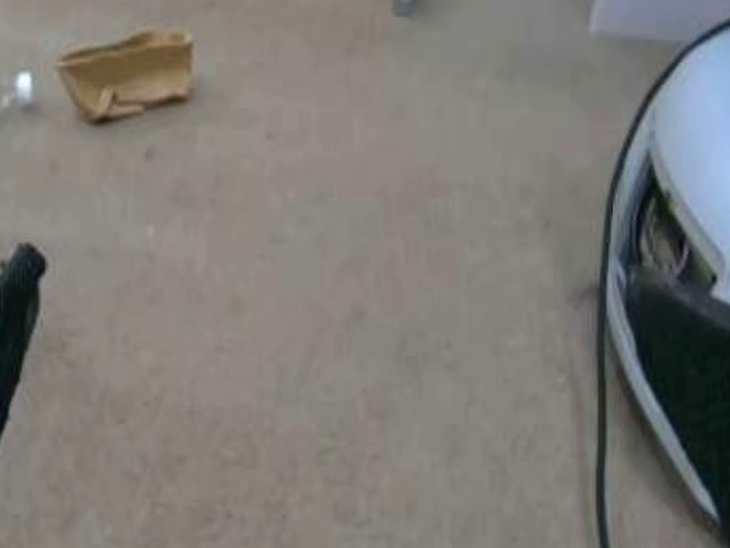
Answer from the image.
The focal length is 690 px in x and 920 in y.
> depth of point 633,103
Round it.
Around 49 inches.
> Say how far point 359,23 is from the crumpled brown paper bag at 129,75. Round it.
Around 20 inches, point to point.
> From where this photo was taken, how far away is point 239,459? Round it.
Roughly 23 inches.
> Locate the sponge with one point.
This image doesn't seem to have a sponge in it.
